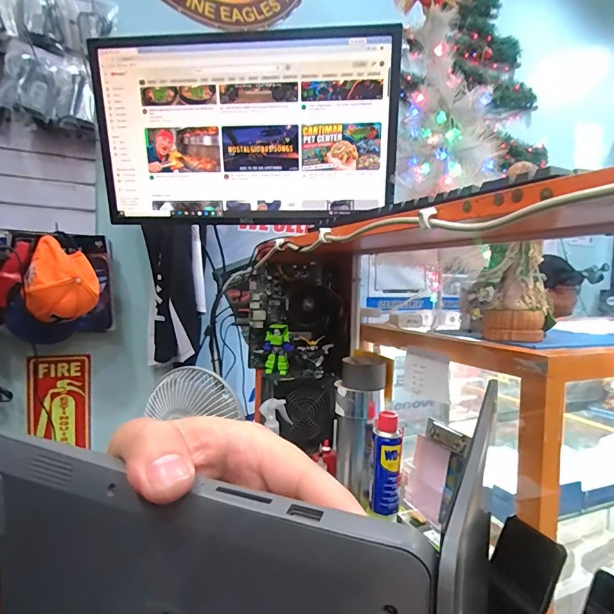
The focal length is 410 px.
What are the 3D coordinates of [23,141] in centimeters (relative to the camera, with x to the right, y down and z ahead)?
(-81.5, -47.6, 116.6)

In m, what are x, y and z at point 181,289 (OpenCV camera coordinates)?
(-0.397, -0.056, 1.284)

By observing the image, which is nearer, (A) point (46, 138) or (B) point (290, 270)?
(B) point (290, 270)

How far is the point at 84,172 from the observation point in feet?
4.139

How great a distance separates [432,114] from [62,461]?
86.6cm

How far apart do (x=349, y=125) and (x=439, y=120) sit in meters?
0.196

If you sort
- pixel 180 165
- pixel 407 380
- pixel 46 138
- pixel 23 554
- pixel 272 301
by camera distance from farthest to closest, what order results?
pixel 46 138, pixel 272 301, pixel 180 165, pixel 407 380, pixel 23 554

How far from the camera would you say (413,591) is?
131mm

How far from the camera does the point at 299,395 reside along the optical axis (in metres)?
0.859

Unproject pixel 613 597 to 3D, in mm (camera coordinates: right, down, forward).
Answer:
(306, 289, 404)

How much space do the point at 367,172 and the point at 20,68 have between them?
944 mm

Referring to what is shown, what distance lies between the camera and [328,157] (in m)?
0.767

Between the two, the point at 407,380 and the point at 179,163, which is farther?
the point at 179,163

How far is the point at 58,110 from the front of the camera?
111.4 cm

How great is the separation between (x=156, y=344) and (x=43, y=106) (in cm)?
73.9

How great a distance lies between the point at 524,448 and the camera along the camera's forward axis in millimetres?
523

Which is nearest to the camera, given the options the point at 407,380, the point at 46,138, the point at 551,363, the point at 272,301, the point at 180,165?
the point at 551,363

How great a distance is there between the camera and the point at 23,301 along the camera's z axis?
1.087 meters

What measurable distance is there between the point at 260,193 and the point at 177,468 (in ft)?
2.290

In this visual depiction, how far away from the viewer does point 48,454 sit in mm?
199

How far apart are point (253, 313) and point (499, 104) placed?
1675 mm

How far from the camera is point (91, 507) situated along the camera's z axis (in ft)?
0.601

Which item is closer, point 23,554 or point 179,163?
point 23,554
